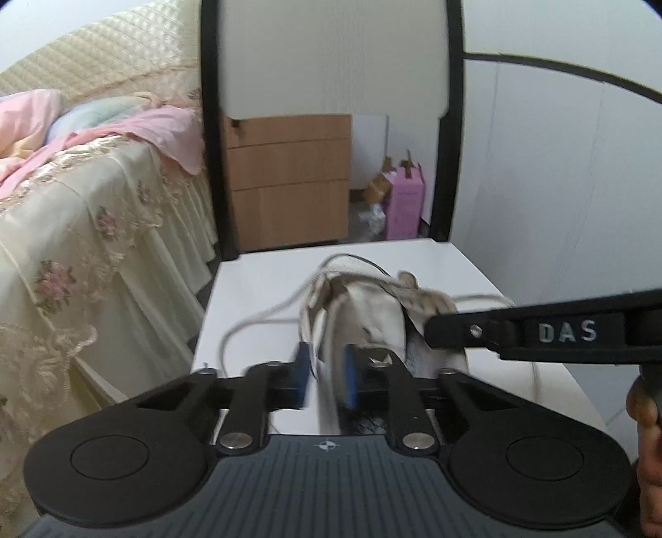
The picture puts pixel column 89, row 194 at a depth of 316 millimetres.
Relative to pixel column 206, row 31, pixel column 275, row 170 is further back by 684 millimetres.
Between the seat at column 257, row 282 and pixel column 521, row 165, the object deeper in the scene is pixel column 521, row 165.
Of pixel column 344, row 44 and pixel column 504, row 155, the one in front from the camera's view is pixel column 344, row 44.
